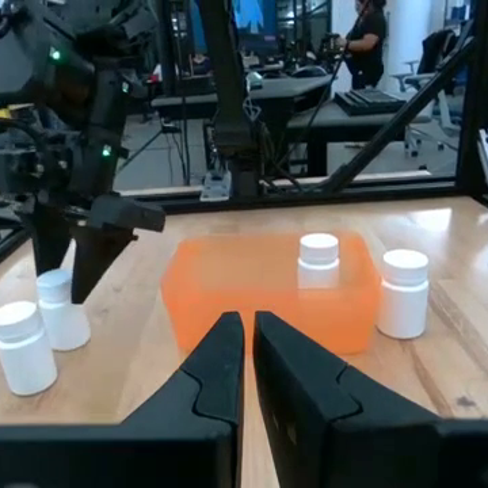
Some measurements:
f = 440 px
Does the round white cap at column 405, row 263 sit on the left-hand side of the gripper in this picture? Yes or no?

no

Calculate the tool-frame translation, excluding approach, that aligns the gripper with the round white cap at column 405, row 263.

right: 15.9 centimetres and down: 8.2 centimetres

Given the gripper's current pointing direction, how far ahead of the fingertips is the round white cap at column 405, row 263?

24.5 centimetres

